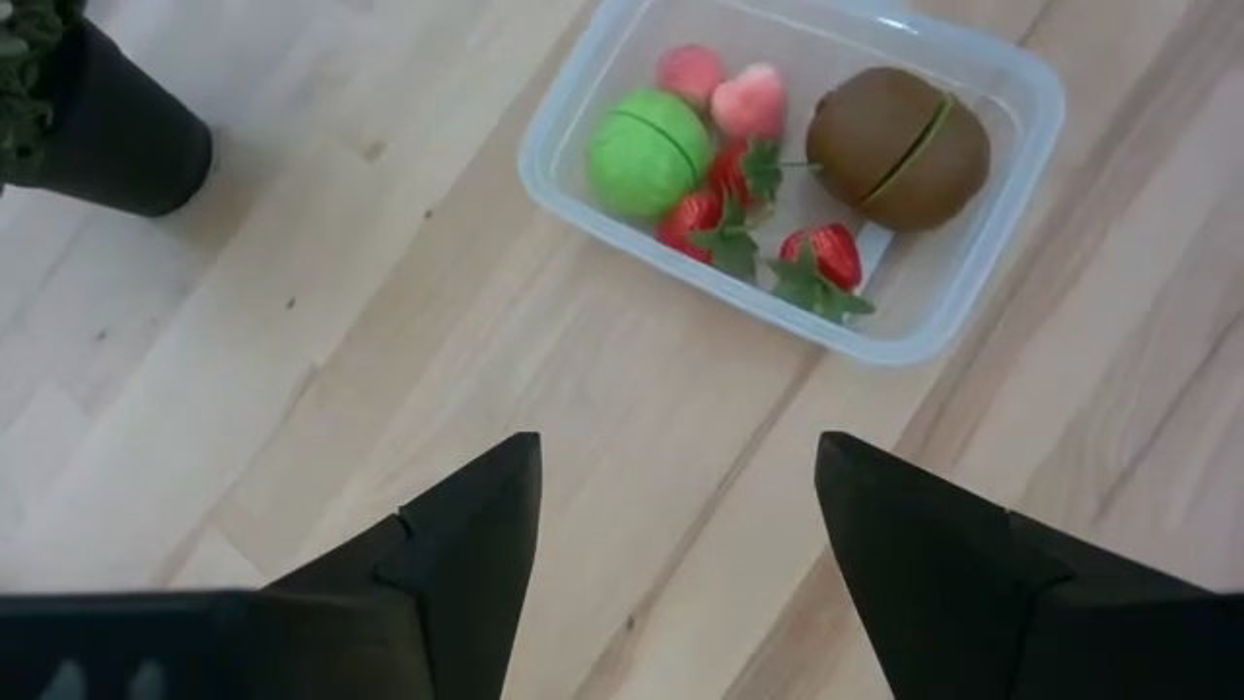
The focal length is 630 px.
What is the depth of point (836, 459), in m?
0.097
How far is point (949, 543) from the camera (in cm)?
6.9
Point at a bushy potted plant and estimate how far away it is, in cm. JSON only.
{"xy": [105, 144], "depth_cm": 28.3}
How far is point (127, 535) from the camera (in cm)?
31.2
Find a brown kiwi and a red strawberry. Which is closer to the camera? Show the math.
Brown kiwi: pixel (875, 115), depth: about 22.3 cm
Red strawberry: pixel (745, 172), depth: about 25.6 cm
Comparison: 22.3 < 25.6
Answer: brown kiwi
